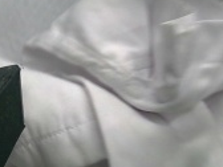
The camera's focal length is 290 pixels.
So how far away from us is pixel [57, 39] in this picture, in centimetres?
11.9 cm
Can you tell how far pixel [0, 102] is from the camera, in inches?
3.2 in
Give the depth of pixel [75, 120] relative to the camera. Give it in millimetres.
111 mm
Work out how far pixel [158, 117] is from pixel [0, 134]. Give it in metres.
0.055 m
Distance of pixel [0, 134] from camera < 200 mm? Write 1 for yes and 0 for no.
1
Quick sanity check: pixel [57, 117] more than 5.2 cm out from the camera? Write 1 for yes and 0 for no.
1
